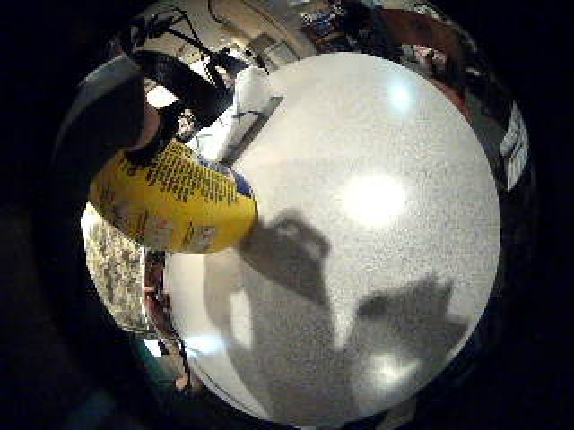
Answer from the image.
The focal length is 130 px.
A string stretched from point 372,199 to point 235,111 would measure 17 centimetres.
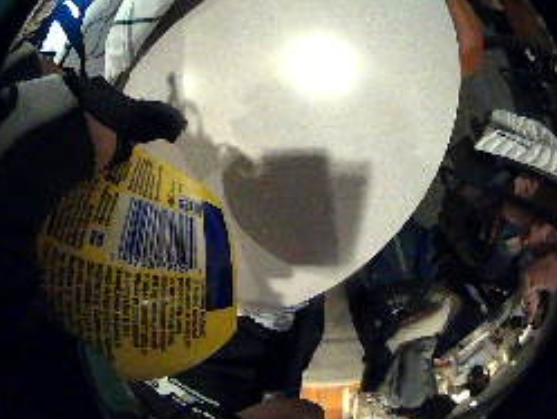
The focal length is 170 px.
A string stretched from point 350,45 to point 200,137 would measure 12 centimetres.
